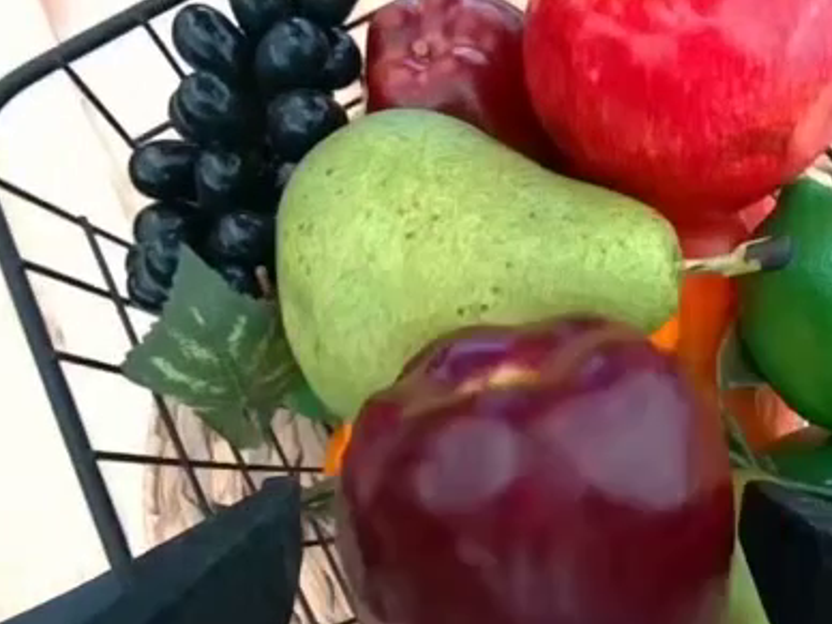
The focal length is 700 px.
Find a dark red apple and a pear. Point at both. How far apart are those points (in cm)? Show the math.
Dark red apple: at (537, 539), depth ≈ 10.1 cm
Pear: at (440, 239), depth ≈ 14.0 cm
Gap in the image plane ≈ 5.4 cm
Depth gap = 14.0 - 10.1 = 3.9 cm
Distance = √(gap in the image plane² + depth gap²) = √(5.4² + 3.9²) = 6.7 cm
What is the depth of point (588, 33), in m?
0.143
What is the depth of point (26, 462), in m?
0.299
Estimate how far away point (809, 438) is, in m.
0.192
